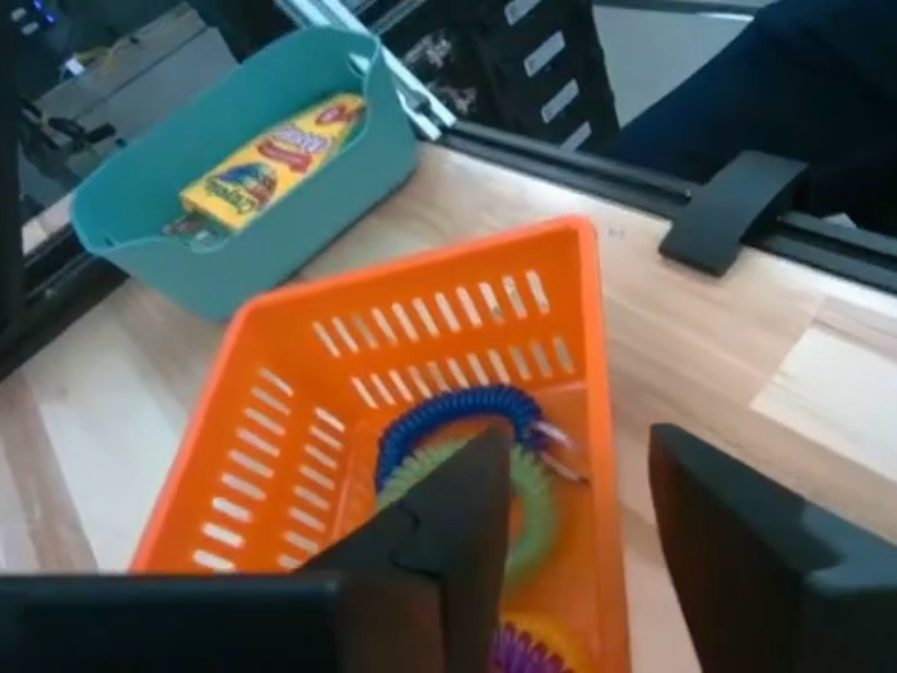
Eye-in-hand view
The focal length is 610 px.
Q1. lateral/vertical alignment correction for the yellow crayon box at (275, 154)
I need it in millimetres. Answer in JSON. Count left and up as positive.
A1. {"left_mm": 138, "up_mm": 41}

Q2. gripper pushed 110 mm where it points... still short of the yellow crayon box at (275, 154)? Answer in JSON.
A2. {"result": true}

Q3. In a straight line, how far is the teal bin at (210, 253) from the fingertips, in millimetres? Answer in JSON.
A3. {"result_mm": 214}

